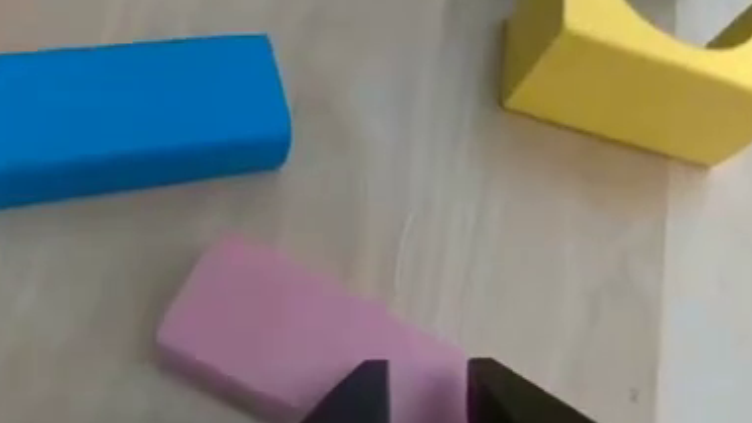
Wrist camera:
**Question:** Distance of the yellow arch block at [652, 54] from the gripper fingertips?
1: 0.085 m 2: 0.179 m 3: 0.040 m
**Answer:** 1

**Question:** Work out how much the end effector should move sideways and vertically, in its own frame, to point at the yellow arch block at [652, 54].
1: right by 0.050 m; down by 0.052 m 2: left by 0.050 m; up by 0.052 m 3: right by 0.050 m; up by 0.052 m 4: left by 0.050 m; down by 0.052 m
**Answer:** 3

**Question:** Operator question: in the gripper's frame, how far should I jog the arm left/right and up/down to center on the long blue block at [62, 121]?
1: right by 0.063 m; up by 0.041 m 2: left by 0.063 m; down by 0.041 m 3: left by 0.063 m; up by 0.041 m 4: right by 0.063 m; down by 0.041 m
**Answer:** 3

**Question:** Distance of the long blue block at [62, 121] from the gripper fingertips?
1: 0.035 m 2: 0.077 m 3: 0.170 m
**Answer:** 2

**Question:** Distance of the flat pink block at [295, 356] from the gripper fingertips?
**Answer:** 0.024 m

